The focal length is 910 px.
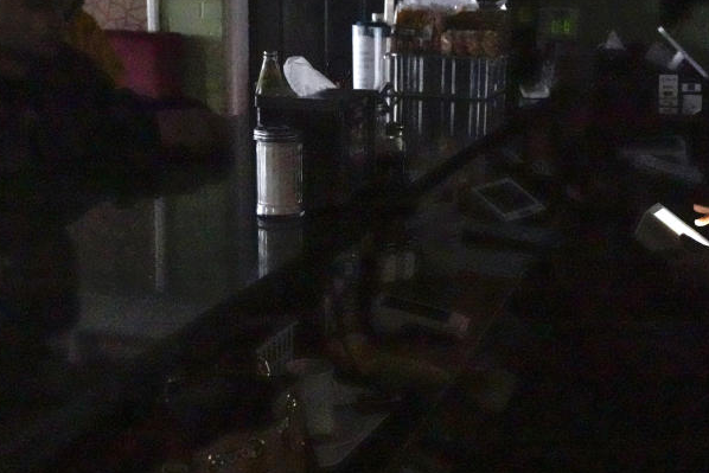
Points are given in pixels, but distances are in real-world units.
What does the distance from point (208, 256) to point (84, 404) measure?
0.41 meters

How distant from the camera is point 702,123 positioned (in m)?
3.01

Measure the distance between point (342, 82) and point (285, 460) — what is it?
1895 mm

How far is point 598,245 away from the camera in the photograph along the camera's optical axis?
2.60m

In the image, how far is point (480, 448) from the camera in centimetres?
215

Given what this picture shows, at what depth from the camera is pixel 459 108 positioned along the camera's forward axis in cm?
241

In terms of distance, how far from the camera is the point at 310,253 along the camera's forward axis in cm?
121

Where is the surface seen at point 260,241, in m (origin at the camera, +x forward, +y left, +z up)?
(1.26, 0.13, -0.01)

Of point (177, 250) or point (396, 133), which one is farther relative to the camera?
point (396, 133)

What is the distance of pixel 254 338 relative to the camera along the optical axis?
1.49 m

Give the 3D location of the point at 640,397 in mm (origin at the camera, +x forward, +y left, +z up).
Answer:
(2102, -667, -376)

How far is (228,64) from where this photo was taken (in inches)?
168

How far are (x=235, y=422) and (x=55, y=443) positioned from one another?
0.32m

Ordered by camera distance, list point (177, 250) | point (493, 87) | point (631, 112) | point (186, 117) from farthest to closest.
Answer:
point (631, 112), point (493, 87), point (186, 117), point (177, 250)

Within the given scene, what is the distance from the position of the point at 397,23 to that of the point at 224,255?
1.31m

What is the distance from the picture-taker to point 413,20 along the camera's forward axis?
234 centimetres

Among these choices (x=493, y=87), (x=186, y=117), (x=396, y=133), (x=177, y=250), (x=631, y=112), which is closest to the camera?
(x=177, y=250)

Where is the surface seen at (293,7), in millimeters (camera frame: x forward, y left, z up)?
(4147, 277, 1041)

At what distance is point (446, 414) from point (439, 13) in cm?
108

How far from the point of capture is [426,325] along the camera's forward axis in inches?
65.1

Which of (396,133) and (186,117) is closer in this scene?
(396,133)

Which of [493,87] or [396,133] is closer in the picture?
[396,133]

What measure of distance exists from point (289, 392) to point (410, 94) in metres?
1.37
